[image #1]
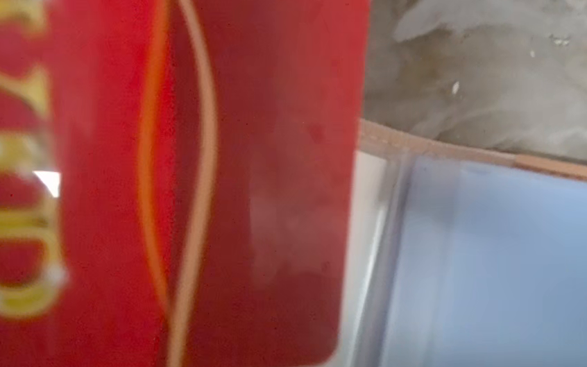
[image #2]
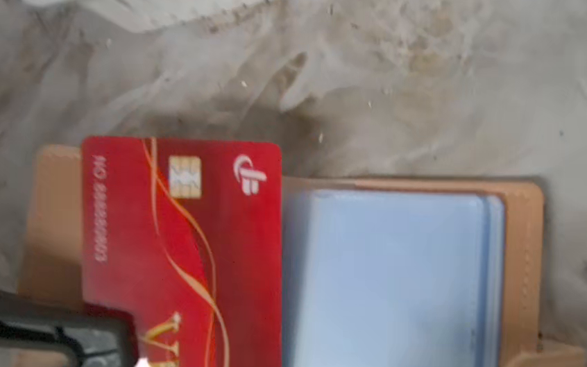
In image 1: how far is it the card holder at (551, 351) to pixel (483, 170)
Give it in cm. 3.9
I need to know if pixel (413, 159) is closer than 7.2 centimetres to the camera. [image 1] Nope.
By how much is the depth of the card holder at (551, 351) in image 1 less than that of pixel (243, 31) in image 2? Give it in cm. 10.6
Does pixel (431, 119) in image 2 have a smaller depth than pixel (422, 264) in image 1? Nope.
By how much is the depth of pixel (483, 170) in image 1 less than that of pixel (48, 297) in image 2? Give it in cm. 5.1
